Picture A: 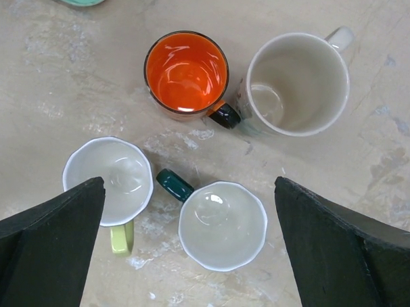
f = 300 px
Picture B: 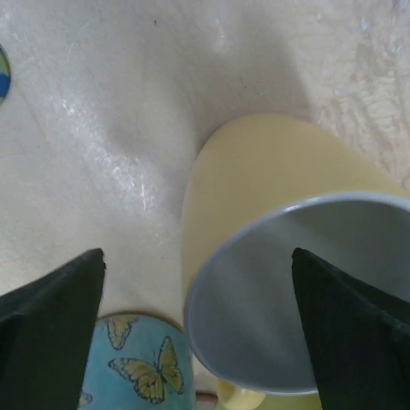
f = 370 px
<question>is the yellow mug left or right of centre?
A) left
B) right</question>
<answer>B</answer>
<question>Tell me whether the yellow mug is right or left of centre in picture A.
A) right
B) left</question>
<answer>B</answer>
